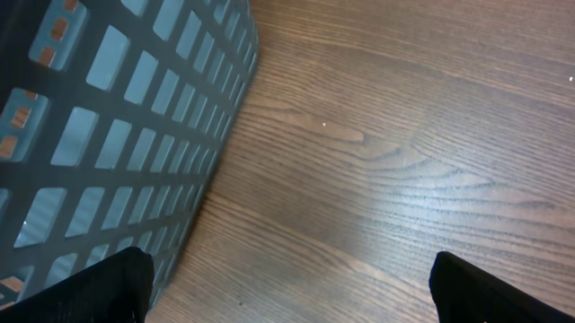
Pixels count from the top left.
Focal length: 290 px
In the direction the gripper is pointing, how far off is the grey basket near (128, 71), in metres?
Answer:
Still 0.074 meters.
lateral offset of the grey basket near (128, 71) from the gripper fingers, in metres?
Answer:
It's 0.076 meters left.
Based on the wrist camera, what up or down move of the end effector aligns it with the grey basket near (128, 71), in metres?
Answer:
Estimate: 0.050 meters up.
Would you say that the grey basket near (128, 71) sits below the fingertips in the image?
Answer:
No.
